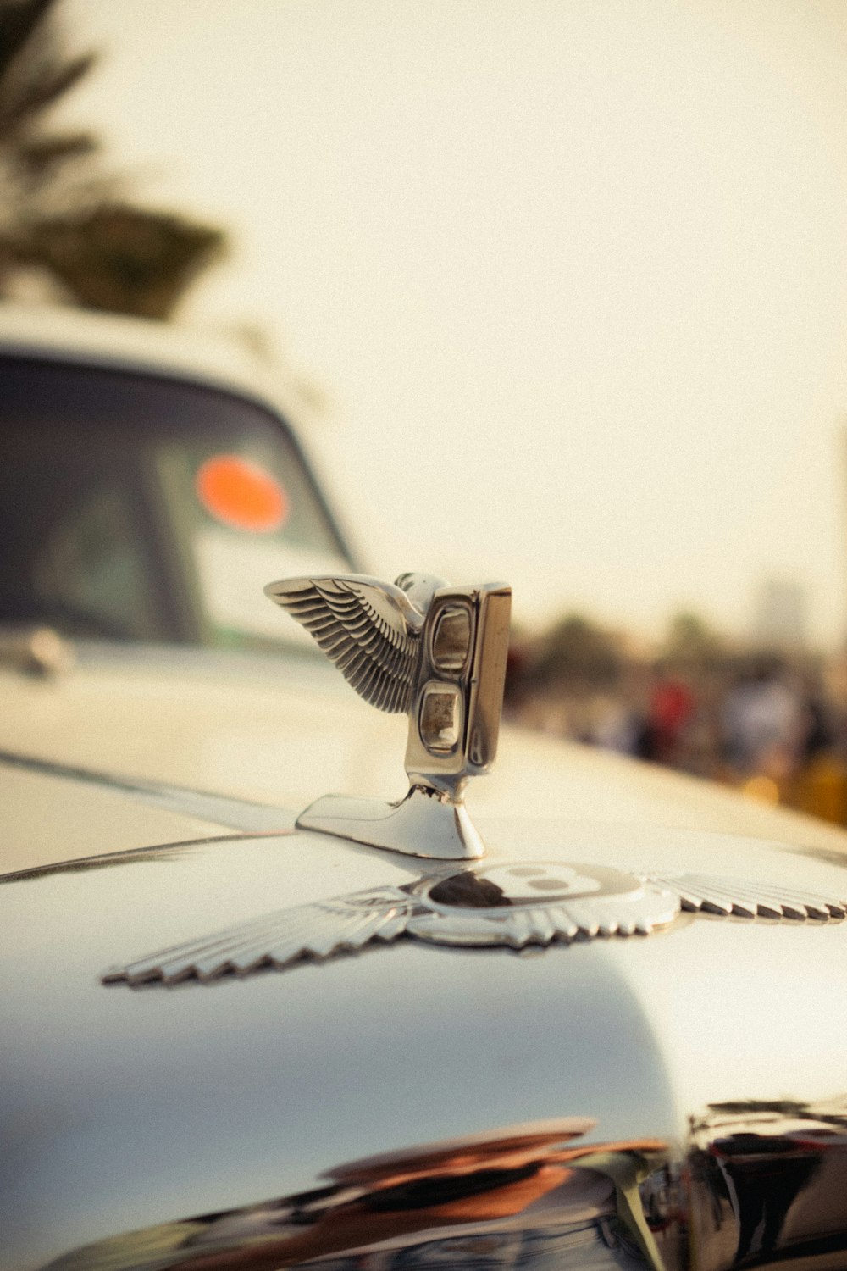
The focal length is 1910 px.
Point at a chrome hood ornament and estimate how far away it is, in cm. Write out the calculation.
Location: (419, 683)
Opposite edges: (396, 581), (440, 858)
Apparent size = sqrt((440 - 396)^2 + (858 - 581)^2) = 280 px
Actual size: about 9.5 cm
Depth = focal length * actual size / apparent size = 1910 * 9.5 / 280 = 64.8 cm
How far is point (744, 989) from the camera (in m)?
0.609
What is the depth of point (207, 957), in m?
0.589
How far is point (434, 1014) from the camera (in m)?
0.582
